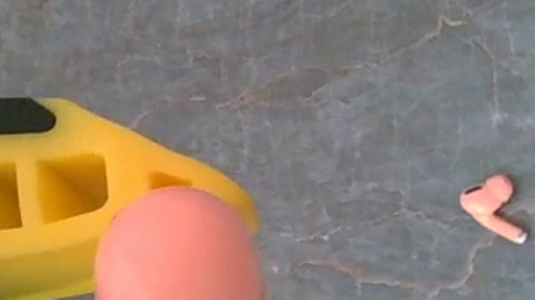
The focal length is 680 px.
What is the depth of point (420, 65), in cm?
32.6
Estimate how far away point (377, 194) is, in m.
0.34
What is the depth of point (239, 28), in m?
0.41
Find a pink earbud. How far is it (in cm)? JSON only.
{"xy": [480, 199], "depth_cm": 29.8}
